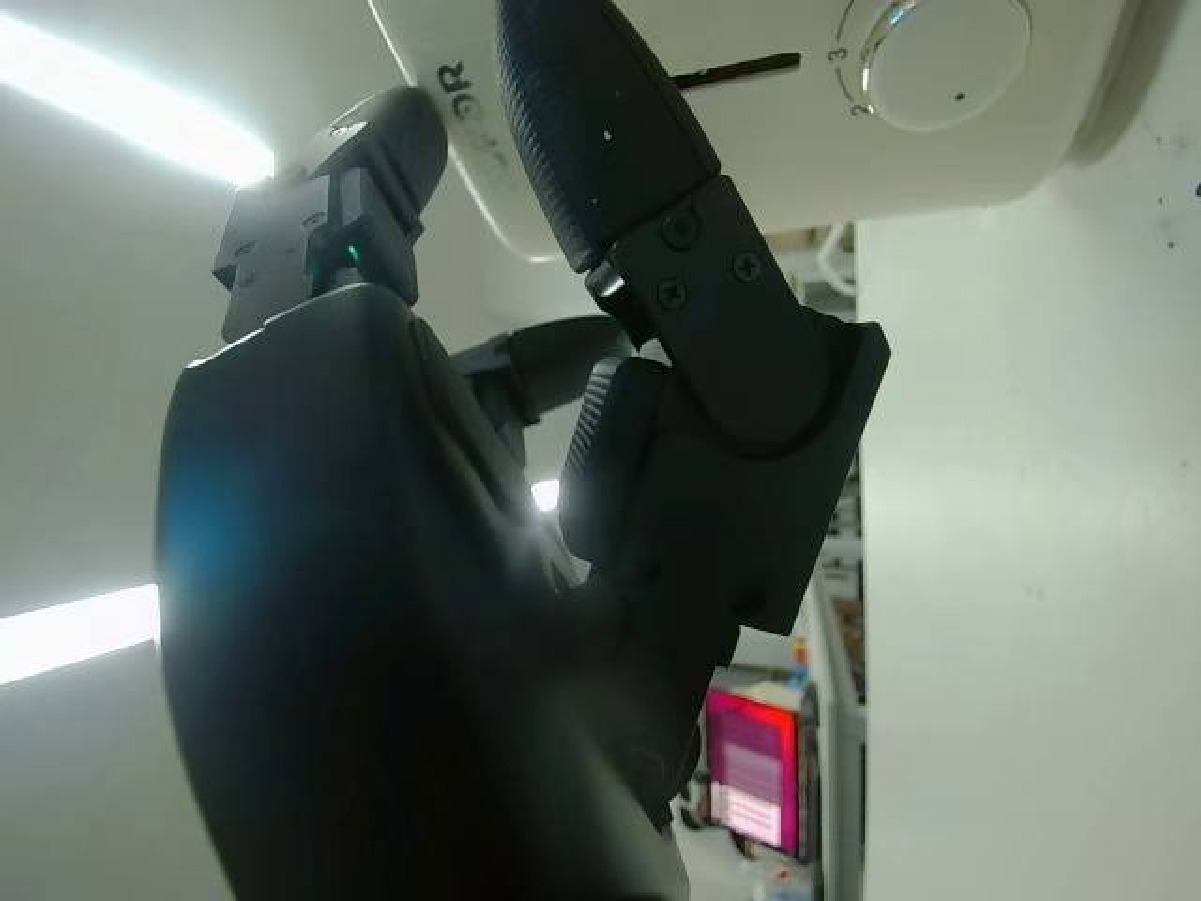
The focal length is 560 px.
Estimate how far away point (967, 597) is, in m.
0.259
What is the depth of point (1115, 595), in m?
0.137
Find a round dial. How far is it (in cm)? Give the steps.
Location: (931, 59)
Edges: (864, 66), (1023, 66)
Apparent span = 1023 - 864 = 159 px
True span ≈ 2.9 cm
Distance from the camera = focal length × true span / apparent span = 560 × 2.9 / 159 = 10.2 cm
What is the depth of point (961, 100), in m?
0.109
